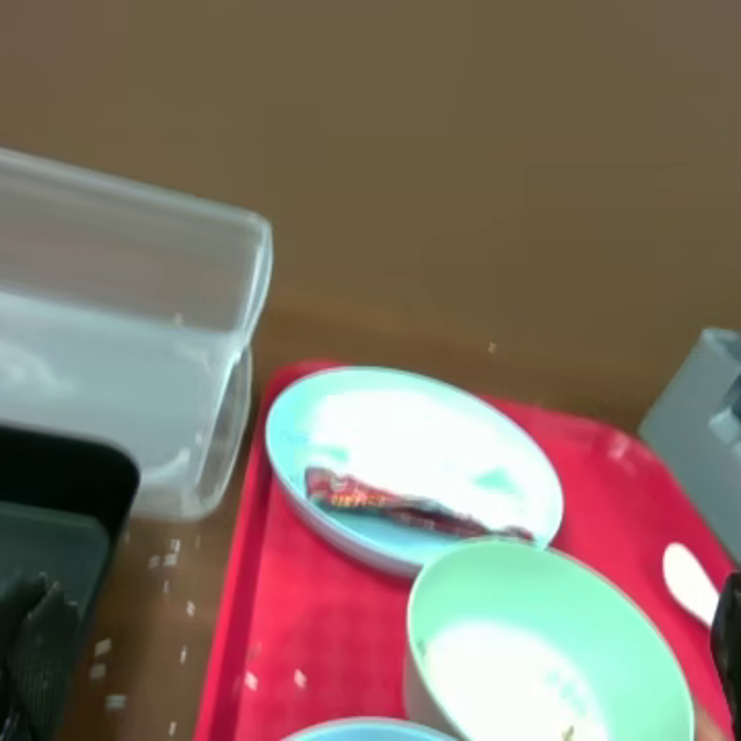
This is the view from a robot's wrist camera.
Prompt: Would the gripper have to move left or right to meet the plate at (416, 464)?
Response: right

Prompt: Is the gripper going to be short of the plate at (416, 464) even after moving 17 centimeters in the direction it points?
Response: yep

